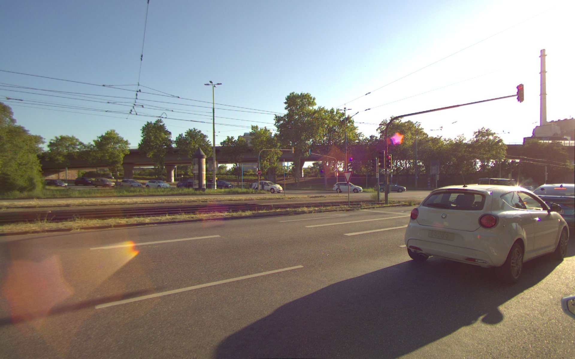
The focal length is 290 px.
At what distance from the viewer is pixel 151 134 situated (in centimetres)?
6928

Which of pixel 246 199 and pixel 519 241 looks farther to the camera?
pixel 246 199

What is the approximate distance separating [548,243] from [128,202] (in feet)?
68.6

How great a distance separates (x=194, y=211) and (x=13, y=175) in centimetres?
3473

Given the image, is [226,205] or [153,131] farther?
[153,131]

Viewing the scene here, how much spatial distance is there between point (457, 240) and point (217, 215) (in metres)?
9.03

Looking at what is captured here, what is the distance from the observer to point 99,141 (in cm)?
7431

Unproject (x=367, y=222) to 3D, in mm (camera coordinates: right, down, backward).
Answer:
(2711, 1370, -10295)

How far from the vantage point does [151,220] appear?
33.9 ft

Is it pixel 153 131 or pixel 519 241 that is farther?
pixel 153 131

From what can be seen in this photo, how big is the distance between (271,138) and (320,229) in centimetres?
5140

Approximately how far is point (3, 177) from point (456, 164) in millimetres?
88528

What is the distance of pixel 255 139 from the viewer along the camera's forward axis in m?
58.3

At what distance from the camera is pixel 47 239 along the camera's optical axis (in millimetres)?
7254

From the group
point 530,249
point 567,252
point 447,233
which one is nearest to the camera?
point 447,233

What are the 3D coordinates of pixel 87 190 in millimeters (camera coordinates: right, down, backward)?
(-19605, 804, -28582)

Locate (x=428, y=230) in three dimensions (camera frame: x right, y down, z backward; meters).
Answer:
(2.30, 0.79, -4.90)

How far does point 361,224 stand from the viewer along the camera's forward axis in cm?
964

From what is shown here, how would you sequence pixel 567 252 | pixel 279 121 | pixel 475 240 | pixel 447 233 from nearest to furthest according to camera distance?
pixel 475 240 < pixel 447 233 < pixel 567 252 < pixel 279 121

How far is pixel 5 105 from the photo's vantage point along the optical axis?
3305 centimetres

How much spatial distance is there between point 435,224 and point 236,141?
58.6 m

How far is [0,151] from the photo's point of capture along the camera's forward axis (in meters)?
32.9

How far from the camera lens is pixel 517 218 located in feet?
15.5
